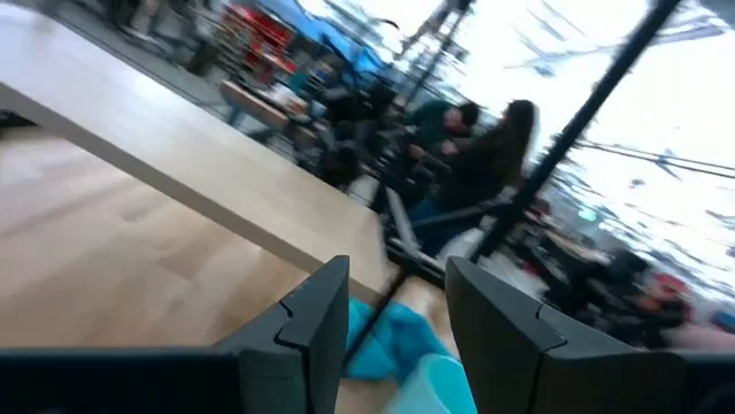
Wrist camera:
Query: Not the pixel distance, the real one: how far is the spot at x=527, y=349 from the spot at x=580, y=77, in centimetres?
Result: Approx. 437.4 cm
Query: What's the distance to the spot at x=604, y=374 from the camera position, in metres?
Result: Approx. 0.046 m
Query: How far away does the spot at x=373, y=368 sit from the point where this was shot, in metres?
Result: Approx. 0.392 m
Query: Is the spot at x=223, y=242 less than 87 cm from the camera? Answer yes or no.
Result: Yes
